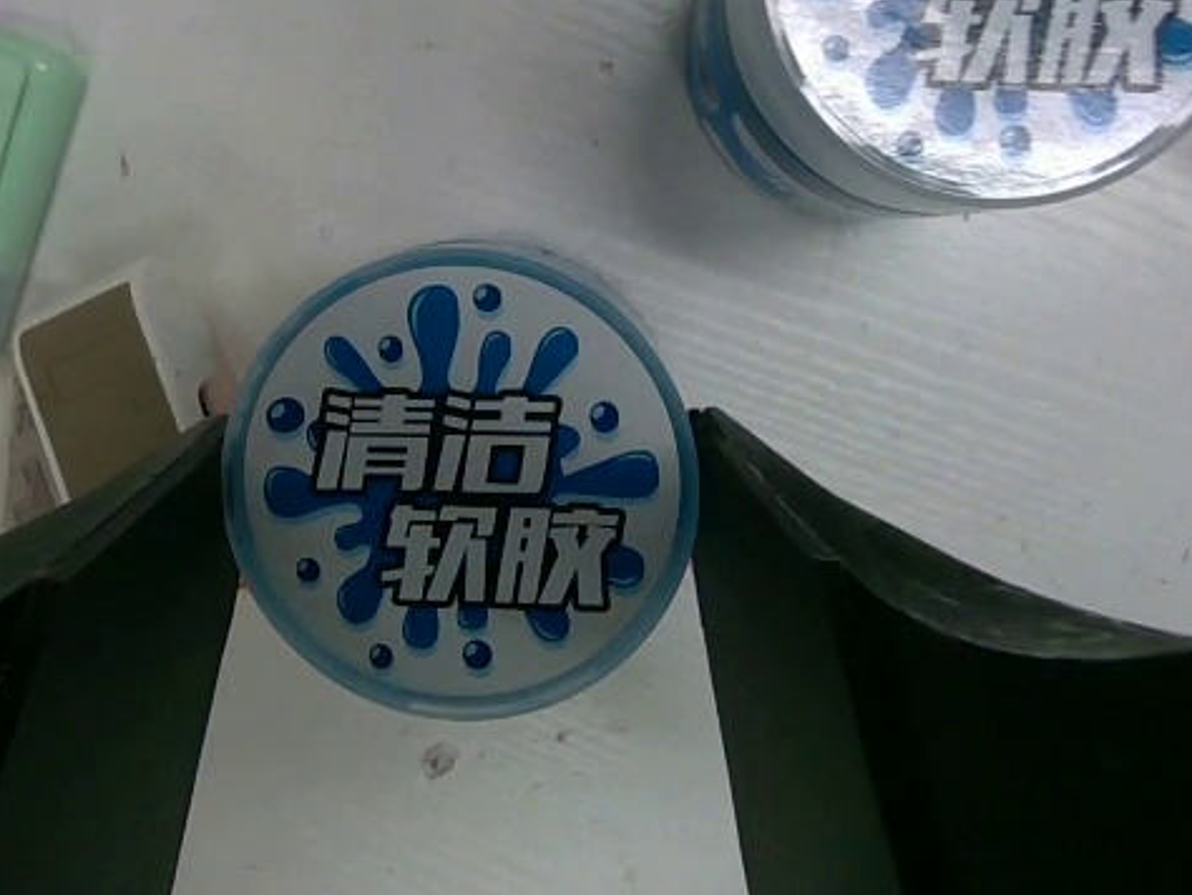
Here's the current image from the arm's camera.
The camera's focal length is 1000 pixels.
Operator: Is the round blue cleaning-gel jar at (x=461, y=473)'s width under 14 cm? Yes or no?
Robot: Yes.
